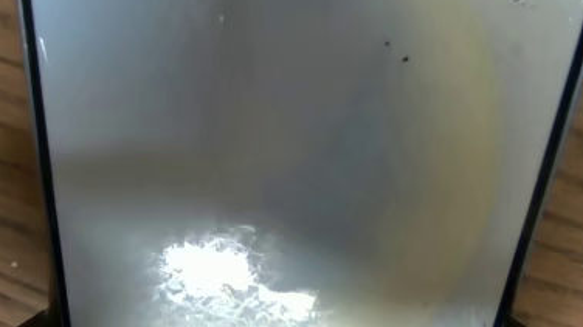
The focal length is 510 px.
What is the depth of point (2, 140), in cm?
8.2
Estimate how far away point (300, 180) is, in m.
0.076
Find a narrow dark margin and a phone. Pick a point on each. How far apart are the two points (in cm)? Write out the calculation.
Narrow dark margin: at (568, 106), depth ≈ 7.6 cm
Phone: at (309, 41), depth ≈ 6.8 cm
Offset in the image plane ≈ 4.0 cm
Depth offset = 7.6 - 6.8 = 0.8 cm
Total distance = √(offset in the image plane² + depth offset²) = √(4.0² + 0.8²) = 4.1 cm
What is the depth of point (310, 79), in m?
0.070
